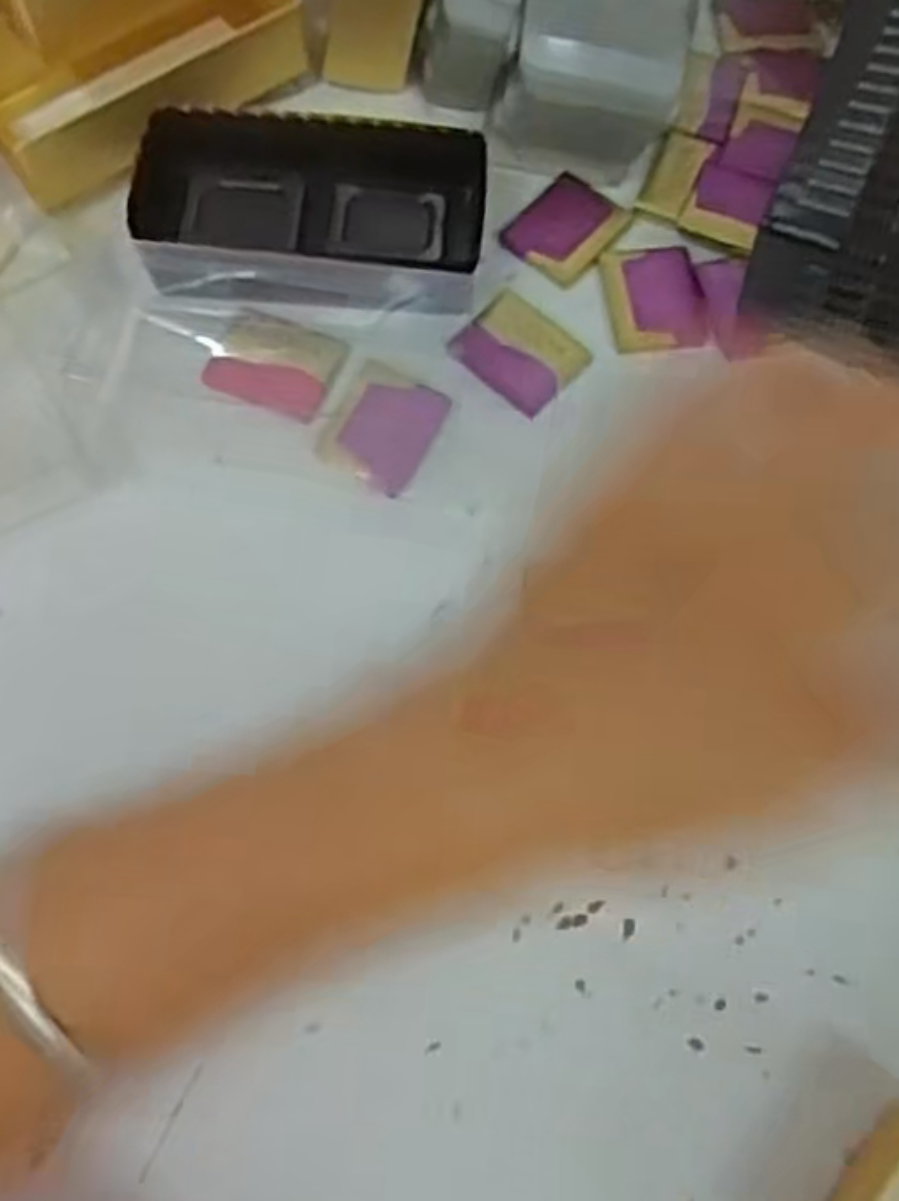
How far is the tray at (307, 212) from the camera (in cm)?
40.5
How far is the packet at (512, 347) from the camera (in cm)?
40.3
